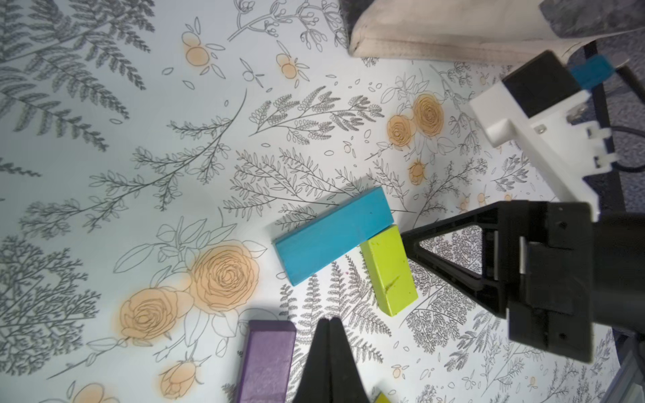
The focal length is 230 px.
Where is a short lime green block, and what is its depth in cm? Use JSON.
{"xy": [384, 252], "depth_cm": 17.1}
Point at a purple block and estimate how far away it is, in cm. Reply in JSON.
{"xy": [272, 334], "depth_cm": 13.7}
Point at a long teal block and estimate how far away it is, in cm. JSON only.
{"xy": [307, 248], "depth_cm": 14.9}
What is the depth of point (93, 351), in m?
0.115
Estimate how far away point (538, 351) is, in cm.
27.6
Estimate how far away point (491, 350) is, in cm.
24.0
